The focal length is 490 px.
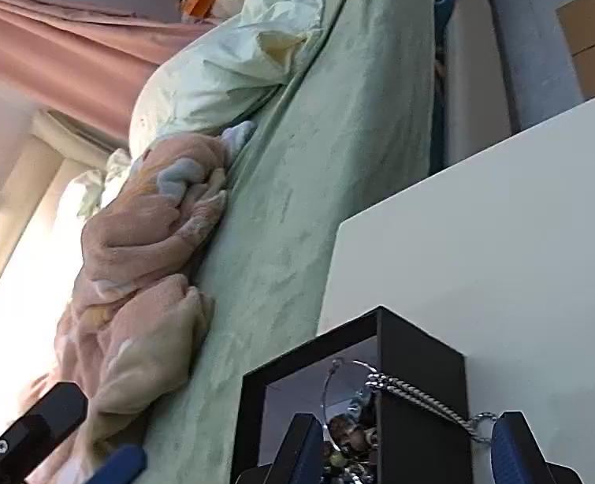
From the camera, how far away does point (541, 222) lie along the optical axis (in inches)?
8.46

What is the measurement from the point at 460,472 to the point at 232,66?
26.65 inches

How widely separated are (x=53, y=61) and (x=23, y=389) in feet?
4.654

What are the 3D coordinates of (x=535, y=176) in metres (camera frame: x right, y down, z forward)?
(0.123, -0.037, 0.233)

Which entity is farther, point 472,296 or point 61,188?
point 61,188

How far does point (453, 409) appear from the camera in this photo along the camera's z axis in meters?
0.188

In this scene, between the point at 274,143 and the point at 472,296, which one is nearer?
the point at 472,296

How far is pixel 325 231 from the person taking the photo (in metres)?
0.408

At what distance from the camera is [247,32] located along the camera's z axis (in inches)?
29.03

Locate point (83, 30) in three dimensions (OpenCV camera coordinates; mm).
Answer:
(-923, -885, 1754)

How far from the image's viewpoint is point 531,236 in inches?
8.51

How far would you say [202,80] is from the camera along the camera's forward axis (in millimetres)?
770

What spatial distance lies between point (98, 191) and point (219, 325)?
71.44 inches

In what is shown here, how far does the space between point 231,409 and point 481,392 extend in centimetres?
23.6

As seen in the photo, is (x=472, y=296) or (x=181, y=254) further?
(x=181, y=254)

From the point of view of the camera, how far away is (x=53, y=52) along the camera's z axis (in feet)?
6.216

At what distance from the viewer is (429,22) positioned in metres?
0.723

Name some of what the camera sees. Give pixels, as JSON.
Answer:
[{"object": "chain", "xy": [436, 405]}]
